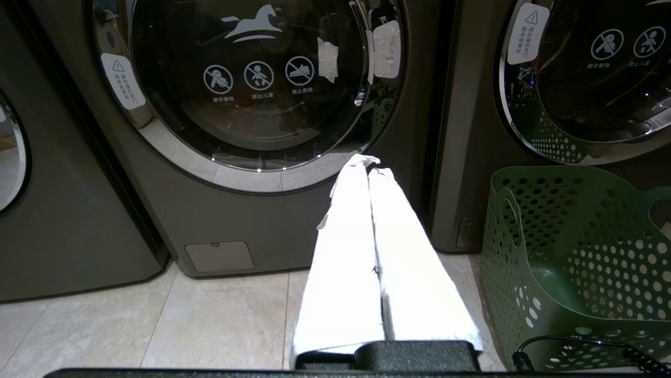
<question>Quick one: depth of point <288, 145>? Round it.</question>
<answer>Somewhere near 73 centimeters.</answer>
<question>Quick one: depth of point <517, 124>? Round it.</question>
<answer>Somewhere near 70 centimeters.</answer>
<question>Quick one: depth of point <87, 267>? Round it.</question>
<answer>Somewhere near 90 centimeters.</answer>
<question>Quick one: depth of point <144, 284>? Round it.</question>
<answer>Somewhere near 97 centimeters.</answer>
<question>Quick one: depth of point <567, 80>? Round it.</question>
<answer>Somewhere near 66 centimeters.</answer>
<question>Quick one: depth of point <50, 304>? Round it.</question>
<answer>Somewhere near 94 centimeters.</answer>
